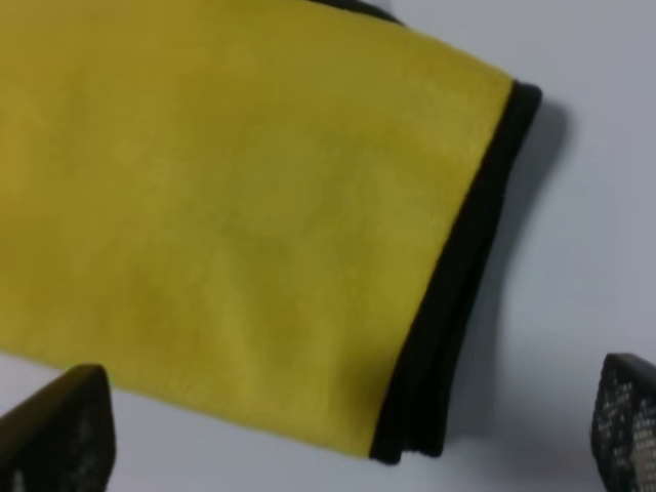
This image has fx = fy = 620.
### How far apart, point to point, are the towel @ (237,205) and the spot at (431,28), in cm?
Straight line: 8.8 cm.

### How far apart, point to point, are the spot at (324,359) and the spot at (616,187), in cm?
Straight line: 11.0 cm.

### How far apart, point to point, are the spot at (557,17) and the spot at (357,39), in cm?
Straight line: 6.7 cm.

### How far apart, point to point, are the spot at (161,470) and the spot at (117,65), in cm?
Straight line: 14.9 cm.

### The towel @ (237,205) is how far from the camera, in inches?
It's about 7.7 in away.

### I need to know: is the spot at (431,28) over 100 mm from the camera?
yes

